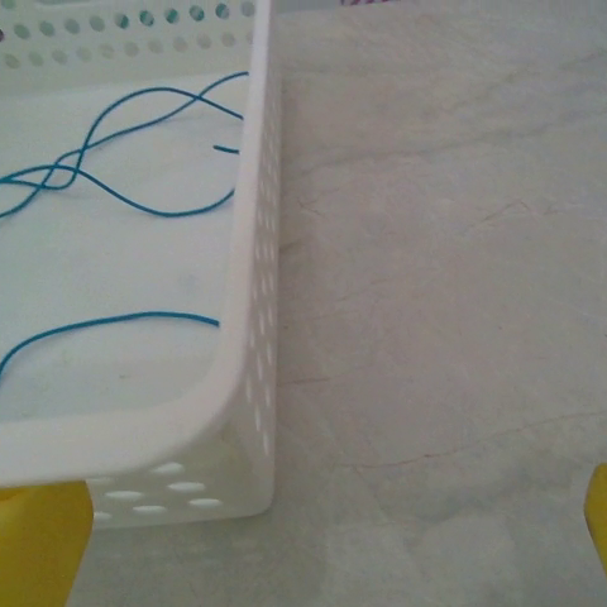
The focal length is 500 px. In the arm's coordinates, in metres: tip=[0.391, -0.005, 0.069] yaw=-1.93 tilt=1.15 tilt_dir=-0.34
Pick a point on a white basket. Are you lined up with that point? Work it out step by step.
White basket: pixel (173, 448)
Where the gripper would land if lowered straight down: (348, 565)
Offset right in the picture: about -0.023 m
Offset up in the picture: about -0.002 m
Picture right, in the arm's axes = (cos(yaw), sin(yaw)) = (cos(-1.93), sin(-1.93)) = (-0.352, -0.936)
Picture up, in the arm's axes = (-sin(yaw), cos(yaw)) = (0.936, -0.352)
Move = offset right * picture right + offset up * picture up = -0.023 * (-0.352, -0.936) + (-0.002) * (0.936, -0.352) = (0.006, 0.022) m
Target = tip + move = (0.391, -0.005) + (0.006, 0.022) = (0.397, 0.017) m
Length of the move = sqrt(0.006^2 + 0.022^2) = 0.023 m
Lined up (within 0.02 m)? 0.023 >= 0.02, so no
